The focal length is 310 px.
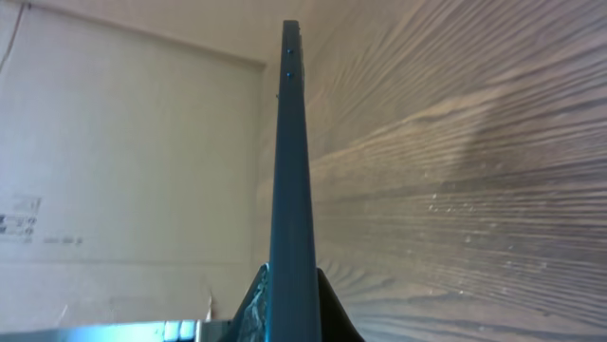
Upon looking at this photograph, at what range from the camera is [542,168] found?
0.19 meters

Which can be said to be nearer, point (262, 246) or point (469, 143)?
point (469, 143)

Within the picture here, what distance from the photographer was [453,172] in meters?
0.26

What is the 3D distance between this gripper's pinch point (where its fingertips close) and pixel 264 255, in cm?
69.7

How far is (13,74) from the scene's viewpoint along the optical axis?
2.346 ft

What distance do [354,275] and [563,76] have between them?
11.32 inches

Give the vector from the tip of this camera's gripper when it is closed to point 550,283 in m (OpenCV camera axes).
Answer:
(0.150, 0.033, 0.088)

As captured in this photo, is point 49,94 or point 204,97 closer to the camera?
point 49,94

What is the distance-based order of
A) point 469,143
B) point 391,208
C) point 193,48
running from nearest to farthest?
point 469,143
point 391,208
point 193,48

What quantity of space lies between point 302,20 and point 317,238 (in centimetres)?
47.1

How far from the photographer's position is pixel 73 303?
0.68 meters

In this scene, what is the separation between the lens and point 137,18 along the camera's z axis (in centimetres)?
78.1

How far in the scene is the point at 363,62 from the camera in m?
0.41

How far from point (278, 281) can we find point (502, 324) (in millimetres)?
218

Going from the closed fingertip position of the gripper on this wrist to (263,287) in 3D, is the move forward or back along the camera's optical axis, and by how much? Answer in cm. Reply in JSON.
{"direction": "back", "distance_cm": 2.2}

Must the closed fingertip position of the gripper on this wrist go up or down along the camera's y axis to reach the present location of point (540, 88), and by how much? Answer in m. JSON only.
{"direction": "up", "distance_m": 0.088}

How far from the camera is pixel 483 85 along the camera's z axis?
239mm

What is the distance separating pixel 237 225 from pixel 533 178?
2.562 feet

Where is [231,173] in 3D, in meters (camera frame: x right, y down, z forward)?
(-0.203, 0.011, 0.908)

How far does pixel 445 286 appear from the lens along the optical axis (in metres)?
0.25

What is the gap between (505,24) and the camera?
0.23 m

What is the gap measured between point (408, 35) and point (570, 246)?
0.807 feet

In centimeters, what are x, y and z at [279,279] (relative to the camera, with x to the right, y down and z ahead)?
(-0.4, 2.3, 6.4)

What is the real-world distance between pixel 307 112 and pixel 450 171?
0.36 metres

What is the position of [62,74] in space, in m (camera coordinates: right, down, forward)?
(-0.591, -0.235, 0.754)

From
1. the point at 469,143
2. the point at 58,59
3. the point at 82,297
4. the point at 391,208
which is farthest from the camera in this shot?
the point at 58,59

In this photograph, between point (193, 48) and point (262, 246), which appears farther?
point (193, 48)
